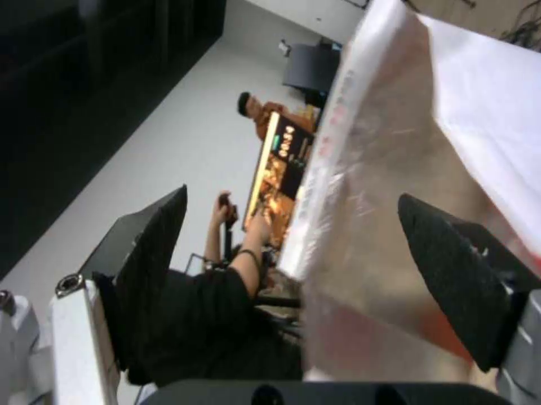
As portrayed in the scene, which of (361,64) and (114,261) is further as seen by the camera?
(361,64)

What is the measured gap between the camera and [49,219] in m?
2.838

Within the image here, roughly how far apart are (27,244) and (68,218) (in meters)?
0.430

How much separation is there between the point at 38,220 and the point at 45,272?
16.28 inches

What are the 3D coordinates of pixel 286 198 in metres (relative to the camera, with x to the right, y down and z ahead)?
(0.079, -0.020, 1.301)

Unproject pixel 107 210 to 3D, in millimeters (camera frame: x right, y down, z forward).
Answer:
(-1897, 51, 3193)

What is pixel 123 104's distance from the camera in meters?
3.773

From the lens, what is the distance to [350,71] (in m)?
0.240

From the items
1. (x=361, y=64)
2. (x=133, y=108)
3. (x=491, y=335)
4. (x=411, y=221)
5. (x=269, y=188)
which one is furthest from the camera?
(x=133, y=108)

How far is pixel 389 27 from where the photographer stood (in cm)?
22.1

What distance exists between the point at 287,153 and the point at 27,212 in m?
2.937

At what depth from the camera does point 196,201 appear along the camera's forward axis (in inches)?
140.54

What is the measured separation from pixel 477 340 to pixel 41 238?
3706mm

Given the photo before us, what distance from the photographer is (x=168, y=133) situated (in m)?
3.960

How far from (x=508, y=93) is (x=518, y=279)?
7.04 inches

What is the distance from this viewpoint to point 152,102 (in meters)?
4.005

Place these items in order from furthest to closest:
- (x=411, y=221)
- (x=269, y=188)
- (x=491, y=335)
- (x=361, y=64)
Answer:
(x=269, y=188) > (x=361, y=64) > (x=411, y=221) > (x=491, y=335)

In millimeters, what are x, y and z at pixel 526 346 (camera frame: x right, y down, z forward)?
(64, 27, 68)

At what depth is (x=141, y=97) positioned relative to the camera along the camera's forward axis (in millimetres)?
3945

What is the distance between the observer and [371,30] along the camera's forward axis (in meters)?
0.226

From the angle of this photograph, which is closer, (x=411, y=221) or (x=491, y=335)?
(x=491, y=335)

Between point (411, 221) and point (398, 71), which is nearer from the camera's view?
point (411, 221)

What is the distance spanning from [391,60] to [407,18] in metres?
0.026
